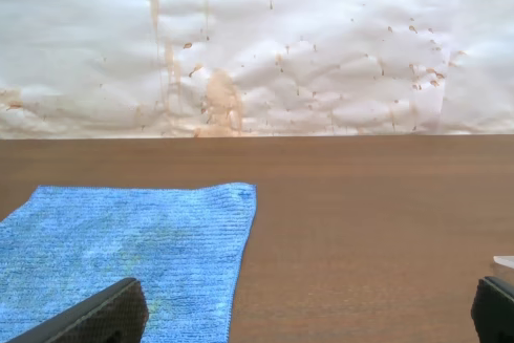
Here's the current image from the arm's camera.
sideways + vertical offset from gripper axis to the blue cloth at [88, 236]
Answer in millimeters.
248 mm left and 154 mm down
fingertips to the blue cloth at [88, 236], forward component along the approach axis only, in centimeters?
21.5 cm
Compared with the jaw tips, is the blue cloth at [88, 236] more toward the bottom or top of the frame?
top
